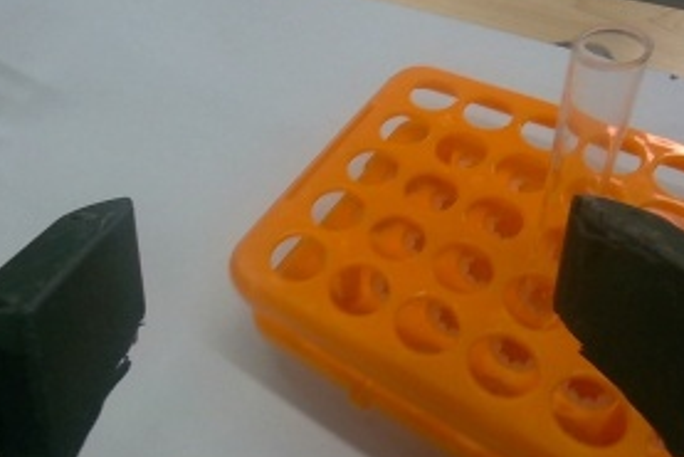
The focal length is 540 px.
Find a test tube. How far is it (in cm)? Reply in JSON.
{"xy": [611, 53], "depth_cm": 11.2}
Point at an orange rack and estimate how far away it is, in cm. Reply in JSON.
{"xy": [386, 272], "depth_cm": 16.2}
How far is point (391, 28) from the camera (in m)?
0.325
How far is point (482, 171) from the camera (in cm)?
18.3
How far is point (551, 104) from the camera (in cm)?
19.8
